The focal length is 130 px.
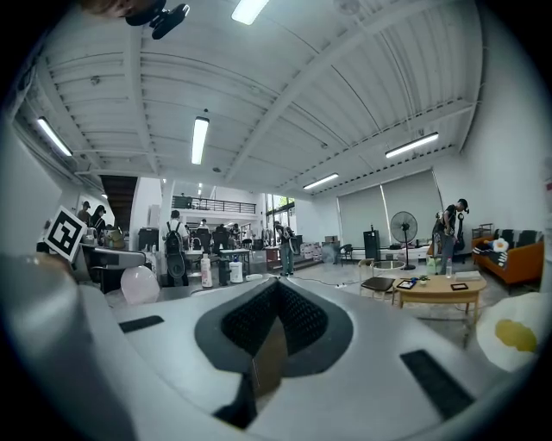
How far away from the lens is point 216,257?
4.003 metres

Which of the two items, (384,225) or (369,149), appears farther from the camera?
(384,225)

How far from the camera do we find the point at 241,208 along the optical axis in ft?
20.464

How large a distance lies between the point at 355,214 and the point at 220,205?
6.023 meters

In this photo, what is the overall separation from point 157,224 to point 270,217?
500.5 cm

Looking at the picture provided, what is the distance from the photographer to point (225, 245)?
4021 millimetres

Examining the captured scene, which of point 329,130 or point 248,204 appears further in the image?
point 248,204

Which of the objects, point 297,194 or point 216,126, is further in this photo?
point 297,194

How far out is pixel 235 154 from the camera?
2947mm

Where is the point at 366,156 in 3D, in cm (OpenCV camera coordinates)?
(251.5, -169.4, 301.3)

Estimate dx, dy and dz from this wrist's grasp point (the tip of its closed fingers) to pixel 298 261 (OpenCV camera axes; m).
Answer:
(0.888, 1.714, 4.875)

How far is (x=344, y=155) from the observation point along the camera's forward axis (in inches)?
114.01

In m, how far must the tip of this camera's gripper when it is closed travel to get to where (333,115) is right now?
2.735

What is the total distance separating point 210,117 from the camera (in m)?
1.767

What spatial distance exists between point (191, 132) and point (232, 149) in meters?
0.983

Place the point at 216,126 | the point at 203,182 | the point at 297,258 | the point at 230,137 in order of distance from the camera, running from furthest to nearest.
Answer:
1. the point at 297,258
2. the point at 203,182
3. the point at 230,137
4. the point at 216,126

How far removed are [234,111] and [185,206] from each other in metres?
5.672

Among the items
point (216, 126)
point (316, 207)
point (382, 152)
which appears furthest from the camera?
point (316, 207)

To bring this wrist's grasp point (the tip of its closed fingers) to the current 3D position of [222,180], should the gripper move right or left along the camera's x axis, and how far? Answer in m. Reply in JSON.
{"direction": "left", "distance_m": 1.782}

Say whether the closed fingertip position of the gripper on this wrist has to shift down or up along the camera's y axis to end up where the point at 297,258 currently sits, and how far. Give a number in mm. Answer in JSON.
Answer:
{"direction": "down", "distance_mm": 1700}

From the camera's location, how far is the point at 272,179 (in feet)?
14.760

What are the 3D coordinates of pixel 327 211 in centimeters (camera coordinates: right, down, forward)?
(231.9, -25.5, 573.9)

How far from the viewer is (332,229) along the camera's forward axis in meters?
5.520

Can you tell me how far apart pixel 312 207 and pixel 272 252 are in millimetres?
3269

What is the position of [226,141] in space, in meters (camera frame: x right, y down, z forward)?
(-1.068, -1.606, 2.449)

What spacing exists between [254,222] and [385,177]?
19.311 feet

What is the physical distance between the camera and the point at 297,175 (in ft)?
13.997
